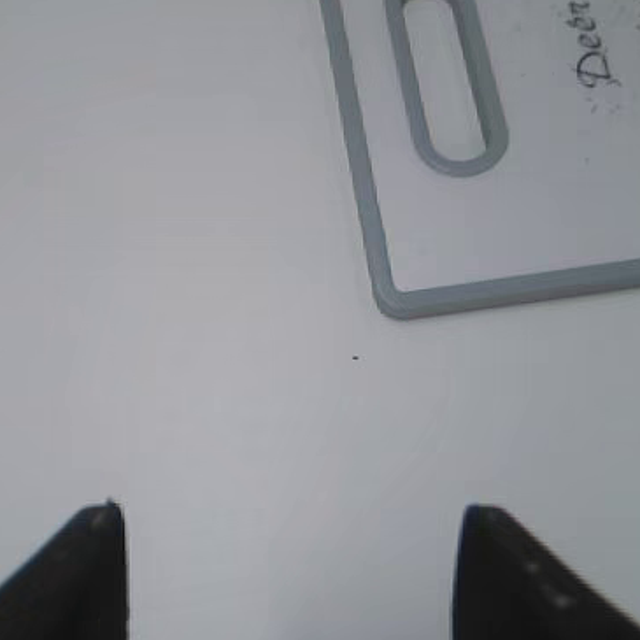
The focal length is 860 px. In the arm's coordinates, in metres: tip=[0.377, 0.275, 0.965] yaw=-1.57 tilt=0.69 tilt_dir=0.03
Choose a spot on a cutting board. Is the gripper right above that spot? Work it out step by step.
Cutting board: pixel (549, 283)
Spot straight below the gripper: (290, 616)
Offset right in the picture ≈ 0.103 m
Offset up in the picture ≈ 0.128 m
Picture right, in the arm's axes = (cos(yaw), sin(yaw)) = (cos(-1.57), sin(-1.57)) = (0.001, -1.000)
Picture up, in the arm's axes = (-sin(yaw), cos(yaw)) = (1.000, 0.001)
Move = offset right × picture right + offset up × picture up = 0.103 × (0.001, -1.000) + 0.128 × (1.000, 0.001) = (0.128, -0.103) m
Target = tip + move = (0.377, 0.275) + (0.128, -0.103) = (0.505, 0.172) m
Distance to move = √(0.128² + (-0.103)²) = 0.164 m
Lined up (within 0.02 m)? 0.164 ≥ 0.02, so no
